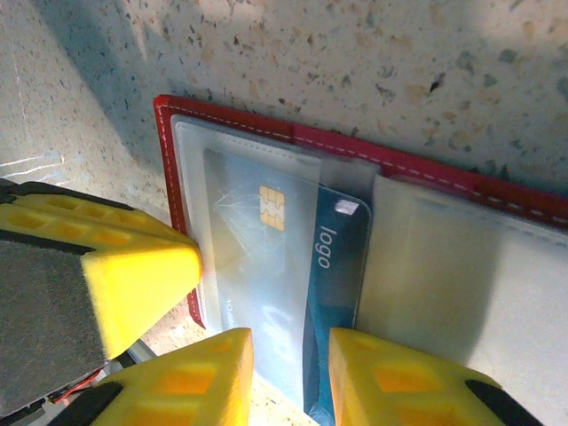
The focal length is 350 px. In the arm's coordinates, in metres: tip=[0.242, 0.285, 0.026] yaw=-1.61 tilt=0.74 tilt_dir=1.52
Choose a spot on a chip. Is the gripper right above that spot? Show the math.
Chip: pixel (272, 208)
Going straight down, the gripper lands at: (311, 327)
Gap right in the picture ~ -0.012 m
Gap up in the picture ~ 0.034 m
Picture right, in the arm's axes = (cos(yaw), sin(yaw)) = (cos(-1.61), sin(-1.61)) = (-0.039, -0.999)
Picture up, in the arm's axes = (-sin(yaw), cos(yaw)) = (0.999, -0.039)
Move = gap right * picture right + gap up * picture up = -0.012 * (-0.039, -0.999) + 0.034 * (0.999, -0.039) = (0.034, 0.011) m
Goal = tip + move = (0.242, 0.285) + (0.034, 0.011) = (0.276, 0.296) m
Length of the move = sqrt(0.034**2 + 0.011**2) = 0.036 m
Lined up (within 0.02 m)? 0.036 >= 0.02, so no
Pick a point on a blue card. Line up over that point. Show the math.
Blue card: pixel (336, 267)
Going straight down, the gripper lands at: (311, 327)
Gap right in the picture ~ 0.007 m
Gap up in the picture ~ 0.023 m
Picture right, in the arm's axes = (cos(yaw), sin(yaw)) = (cos(-1.61), sin(-1.61)) = (-0.039, -0.999)
Picture up, in the arm's axes = (-sin(yaw), cos(yaw)) = (0.999, -0.039)
Move = gap right * picture right + gap up * picture up = 0.007 * (-0.039, -0.999) + 0.023 * (0.999, -0.039) = (0.023, -0.008) m
Goal = tip + move = (0.242, 0.285) + (0.023, -0.008) = (0.265, 0.277) m
Length of the move = sqrt(0.023**2 + (-0.008)**2) = 0.024 m
Lined up before moving (within 0.02 m)? 0.024 >= 0.02, so no
